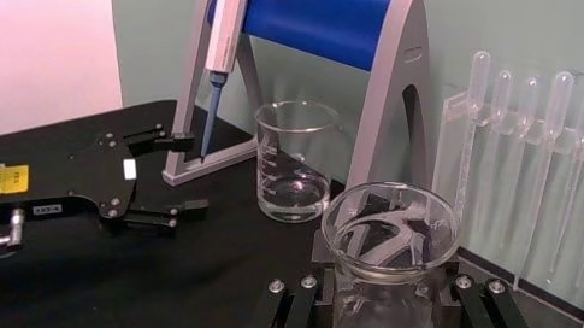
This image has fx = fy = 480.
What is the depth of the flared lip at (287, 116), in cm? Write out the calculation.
Physical size: about 9.3 cm
Edges: (254, 116), (337, 116)
Size in pixels = 337 - 254 = 83 px
Distance = focal length * physical size / size in pixels = 480 * 9.3 / 83 = 53.8 cm
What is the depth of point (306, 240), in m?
0.509
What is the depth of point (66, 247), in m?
0.464
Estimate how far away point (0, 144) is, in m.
0.648
